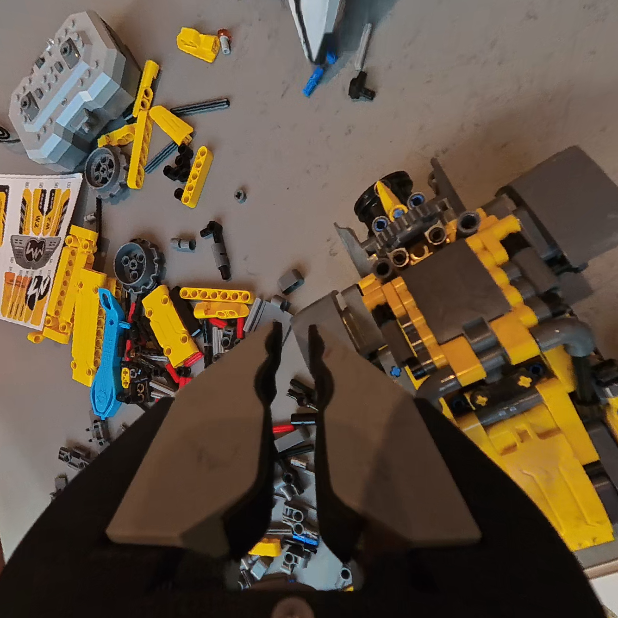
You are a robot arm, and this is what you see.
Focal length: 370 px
Length of the straight line joining the point at (209, 313) and the point at (94, 415)? (in inches) Just the number.

5.5

Depth estimate for the point at (84, 268), please. (in inches) Just the number.

11.1

closest to cam between the point at (151, 106) and the point at (333, 152)?

point at (333, 152)

Next, the distance between the point at (84, 268) and the point at (415, 10). (in inches) Just the number.

10.6

Using depth, how far is the point at (114, 120) from the point at (333, 152)? (in inches) Just the number.

7.3

Depth-wise, which is further back, the point at (114, 120) or the point at (415, 10)?

point at (114, 120)

Please tell me the depth of the point at (209, 313) as seen from the camera. (in inches) Just the number.

9.8

The point at (94, 415) is how far from the camera? (in inches) Just the number.

11.2

